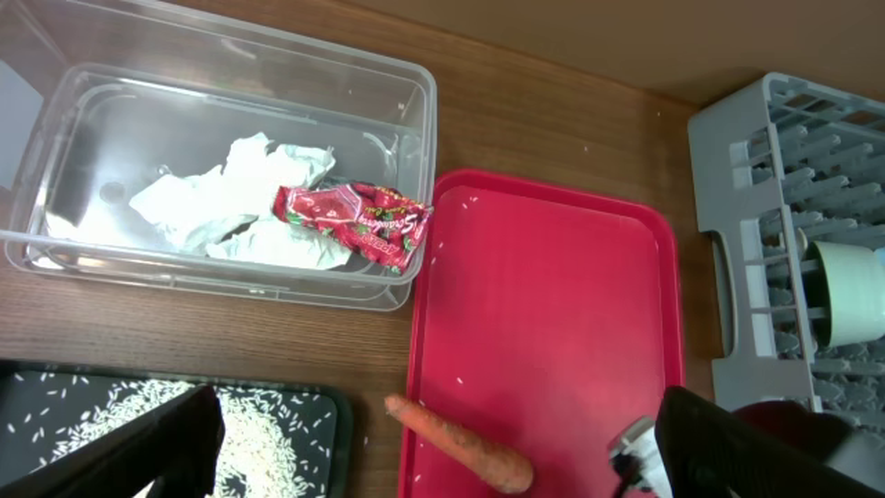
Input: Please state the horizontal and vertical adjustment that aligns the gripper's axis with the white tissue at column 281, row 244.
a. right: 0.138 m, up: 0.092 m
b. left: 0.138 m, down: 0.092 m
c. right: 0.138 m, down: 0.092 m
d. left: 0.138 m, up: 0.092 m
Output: b
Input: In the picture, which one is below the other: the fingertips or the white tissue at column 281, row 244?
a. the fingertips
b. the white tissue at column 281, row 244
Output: a
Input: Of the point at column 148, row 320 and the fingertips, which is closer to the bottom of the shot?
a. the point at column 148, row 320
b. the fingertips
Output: b
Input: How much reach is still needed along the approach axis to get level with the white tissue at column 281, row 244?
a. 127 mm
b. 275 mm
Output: b
